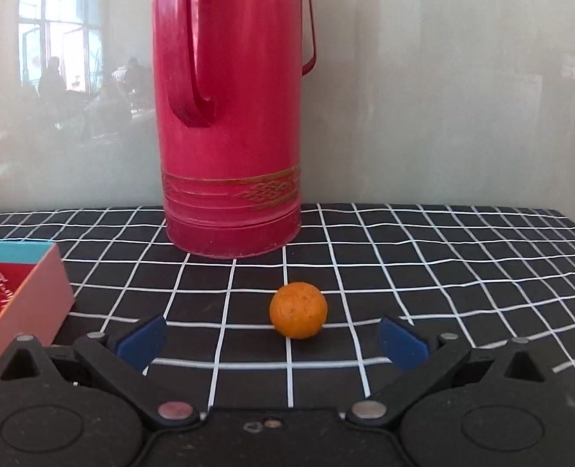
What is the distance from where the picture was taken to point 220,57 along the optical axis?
0.222 m

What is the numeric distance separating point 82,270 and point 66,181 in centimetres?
21.4

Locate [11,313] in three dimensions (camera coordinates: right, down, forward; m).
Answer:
(-0.168, 0.048, 0.143)

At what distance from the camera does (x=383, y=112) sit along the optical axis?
15.45 inches

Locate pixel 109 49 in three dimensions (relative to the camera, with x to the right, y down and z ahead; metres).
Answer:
(-0.228, -0.241, 0.330)

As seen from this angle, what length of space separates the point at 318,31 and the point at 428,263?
0.968ft

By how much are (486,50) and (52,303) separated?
0.580 m

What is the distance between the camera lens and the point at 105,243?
31.9cm

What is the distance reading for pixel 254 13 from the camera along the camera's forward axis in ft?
0.702

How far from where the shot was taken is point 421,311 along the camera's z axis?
0.797 feet

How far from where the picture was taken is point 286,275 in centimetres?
28.3

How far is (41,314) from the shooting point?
0.178 m

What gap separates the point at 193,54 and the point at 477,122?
1.309 ft

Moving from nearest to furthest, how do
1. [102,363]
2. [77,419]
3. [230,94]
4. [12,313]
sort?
[77,419] → [102,363] → [12,313] → [230,94]

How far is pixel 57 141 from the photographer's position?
0.375 meters

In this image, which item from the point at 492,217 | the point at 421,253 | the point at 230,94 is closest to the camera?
the point at 230,94

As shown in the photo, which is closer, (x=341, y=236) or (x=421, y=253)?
(x=421, y=253)

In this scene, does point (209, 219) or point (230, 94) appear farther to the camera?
point (209, 219)

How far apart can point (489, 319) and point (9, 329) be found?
13.84 inches

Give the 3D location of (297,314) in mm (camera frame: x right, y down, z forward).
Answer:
(7, 51, 204)

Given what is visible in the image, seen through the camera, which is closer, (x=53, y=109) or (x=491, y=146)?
(x=53, y=109)

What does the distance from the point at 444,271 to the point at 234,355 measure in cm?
21.3

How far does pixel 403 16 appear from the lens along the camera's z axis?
33.4 cm
